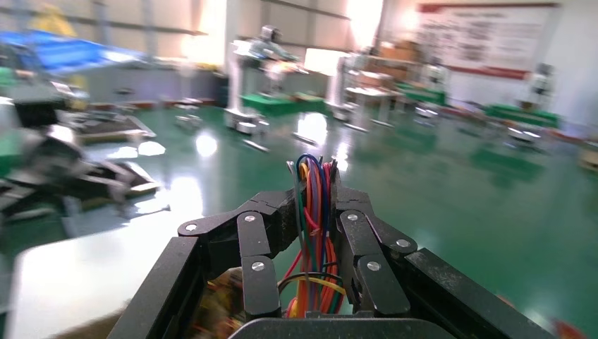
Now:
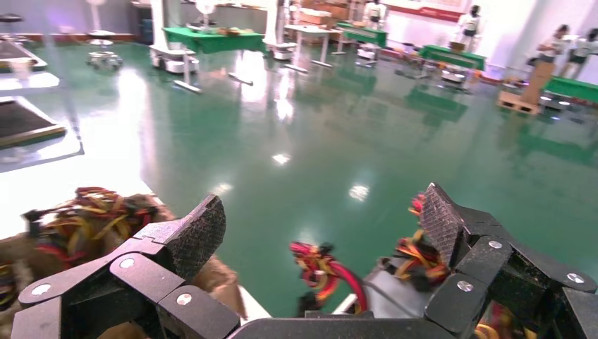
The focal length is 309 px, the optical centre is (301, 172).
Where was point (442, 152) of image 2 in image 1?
[515, 216]
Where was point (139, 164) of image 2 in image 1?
hidden
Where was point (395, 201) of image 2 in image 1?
[463, 269]
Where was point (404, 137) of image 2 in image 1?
[470, 199]
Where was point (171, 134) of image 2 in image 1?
[239, 190]
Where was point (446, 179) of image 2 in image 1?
[521, 247]
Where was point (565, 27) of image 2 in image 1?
out of view
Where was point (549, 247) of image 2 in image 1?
out of view
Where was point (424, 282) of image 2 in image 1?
out of view
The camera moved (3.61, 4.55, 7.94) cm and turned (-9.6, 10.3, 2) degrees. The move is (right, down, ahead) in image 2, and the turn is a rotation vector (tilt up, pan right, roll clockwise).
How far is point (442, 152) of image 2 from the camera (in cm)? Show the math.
Same point in image 1: (515, 216)
Lens distortion: small
Corrected for the turn = (515, 216) rotated by (9.6, -10.3, -2) degrees = (440, 156)
Disparity in y = 156 - 152 = 4 px, too small to triangulate
Depth by eye: about 294.5 cm
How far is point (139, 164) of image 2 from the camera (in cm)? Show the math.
Same point in image 1: hidden, so can't triangulate
Depth by eye: about 216.2 cm
